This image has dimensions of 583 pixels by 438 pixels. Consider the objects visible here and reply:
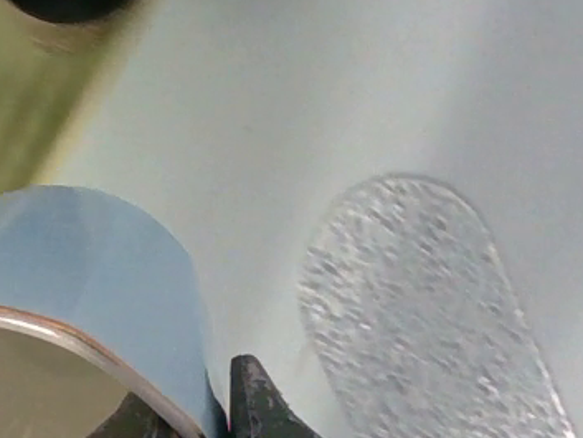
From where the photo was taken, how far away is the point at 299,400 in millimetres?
386

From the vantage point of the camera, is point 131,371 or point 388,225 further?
point 388,225

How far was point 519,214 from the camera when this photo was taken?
1.385ft

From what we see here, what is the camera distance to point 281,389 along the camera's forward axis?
0.383 metres

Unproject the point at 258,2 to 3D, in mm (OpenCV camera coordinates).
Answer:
(-19, -111, 378)

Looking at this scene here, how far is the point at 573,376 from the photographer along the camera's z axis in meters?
0.434

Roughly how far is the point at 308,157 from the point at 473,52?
11.1 cm

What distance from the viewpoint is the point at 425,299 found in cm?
40.6

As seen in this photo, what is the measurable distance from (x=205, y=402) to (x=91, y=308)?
23 mm

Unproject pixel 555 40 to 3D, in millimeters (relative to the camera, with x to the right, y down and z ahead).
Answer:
(146, -99, 428)

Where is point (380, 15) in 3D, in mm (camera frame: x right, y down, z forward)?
(45, -107, 397)

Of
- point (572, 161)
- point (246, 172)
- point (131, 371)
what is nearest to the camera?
point (131, 371)

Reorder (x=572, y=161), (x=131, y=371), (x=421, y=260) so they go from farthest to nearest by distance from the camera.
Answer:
(x=572, y=161) > (x=421, y=260) > (x=131, y=371)

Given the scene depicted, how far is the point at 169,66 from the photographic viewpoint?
36.5 centimetres

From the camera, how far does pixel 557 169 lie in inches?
16.89

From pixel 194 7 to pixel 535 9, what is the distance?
0.194 metres

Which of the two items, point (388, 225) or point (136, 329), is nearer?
point (136, 329)

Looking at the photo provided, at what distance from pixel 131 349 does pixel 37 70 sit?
279 millimetres

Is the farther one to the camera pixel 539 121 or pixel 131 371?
pixel 539 121

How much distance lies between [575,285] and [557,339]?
0.033m

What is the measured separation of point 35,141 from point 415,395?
0.248 metres

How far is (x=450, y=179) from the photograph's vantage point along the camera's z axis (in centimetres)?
41.0

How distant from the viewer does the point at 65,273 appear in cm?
11.0
